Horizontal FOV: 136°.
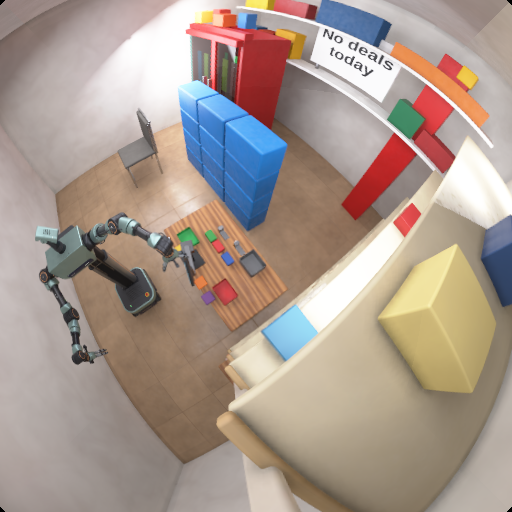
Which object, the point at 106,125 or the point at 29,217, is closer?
the point at 29,217

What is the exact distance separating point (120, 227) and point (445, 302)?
3.834 ft

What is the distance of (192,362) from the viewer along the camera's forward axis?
7.081 ft

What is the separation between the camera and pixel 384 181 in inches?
90.30

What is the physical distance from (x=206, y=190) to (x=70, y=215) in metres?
2.388

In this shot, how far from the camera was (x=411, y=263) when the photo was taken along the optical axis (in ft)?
1.196

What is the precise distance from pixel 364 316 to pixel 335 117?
360.4cm

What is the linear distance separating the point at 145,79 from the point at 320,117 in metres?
3.013

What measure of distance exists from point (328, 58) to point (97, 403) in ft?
14.950

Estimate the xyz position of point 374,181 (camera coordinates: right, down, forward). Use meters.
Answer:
(1.557, -0.979, 2.427)

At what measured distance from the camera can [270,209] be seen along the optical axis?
300.3cm

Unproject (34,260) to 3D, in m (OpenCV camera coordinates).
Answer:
(-2.493, 0.051, 1.509)

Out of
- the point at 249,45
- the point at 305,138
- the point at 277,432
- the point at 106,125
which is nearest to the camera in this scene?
the point at 277,432

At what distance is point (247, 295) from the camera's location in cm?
174.1

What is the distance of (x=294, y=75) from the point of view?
280.2 centimetres

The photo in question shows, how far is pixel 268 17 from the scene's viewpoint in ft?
6.935

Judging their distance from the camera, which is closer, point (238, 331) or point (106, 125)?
point (238, 331)

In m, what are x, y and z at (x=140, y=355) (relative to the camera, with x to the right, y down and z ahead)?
(-1.351, 1.164, 2.091)

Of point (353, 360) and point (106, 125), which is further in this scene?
point (106, 125)

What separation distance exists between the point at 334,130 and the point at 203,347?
3.738 meters

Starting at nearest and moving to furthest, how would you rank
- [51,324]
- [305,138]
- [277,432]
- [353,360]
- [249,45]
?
[277,432] < [353,360] < [51,324] < [249,45] < [305,138]

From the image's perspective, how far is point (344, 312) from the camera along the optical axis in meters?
0.317

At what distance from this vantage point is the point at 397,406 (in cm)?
25.7
